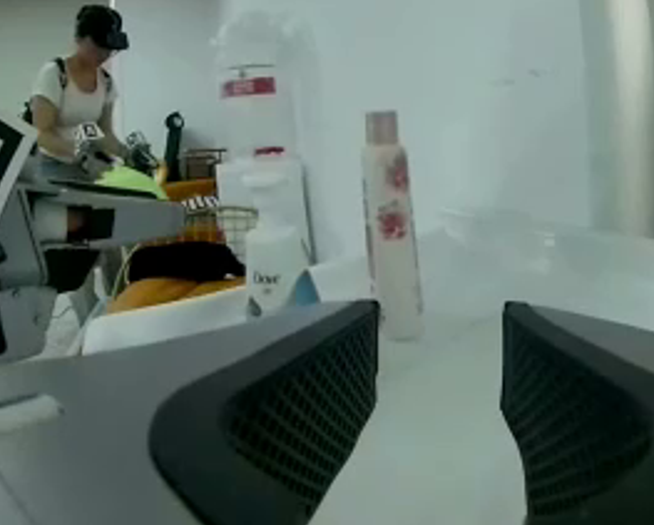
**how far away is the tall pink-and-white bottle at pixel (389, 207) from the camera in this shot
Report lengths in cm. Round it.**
about 33cm

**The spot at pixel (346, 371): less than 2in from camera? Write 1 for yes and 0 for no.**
0

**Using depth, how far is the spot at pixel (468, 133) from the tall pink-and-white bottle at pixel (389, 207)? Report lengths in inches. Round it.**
about 11in

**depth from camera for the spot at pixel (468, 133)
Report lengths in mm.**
about 514mm

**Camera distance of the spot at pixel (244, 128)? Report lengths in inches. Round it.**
about 49in

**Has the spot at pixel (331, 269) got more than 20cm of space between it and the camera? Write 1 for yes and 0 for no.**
1

